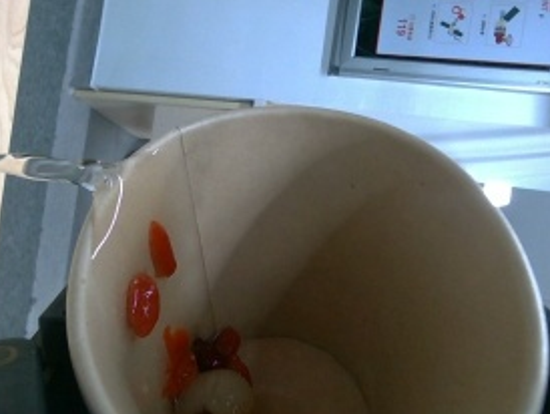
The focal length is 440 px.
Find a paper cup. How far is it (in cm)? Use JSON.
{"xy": [318, 300], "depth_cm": 14.7}
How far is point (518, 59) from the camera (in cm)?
133.0
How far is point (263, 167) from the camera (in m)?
0.108
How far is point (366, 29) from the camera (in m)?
1.393
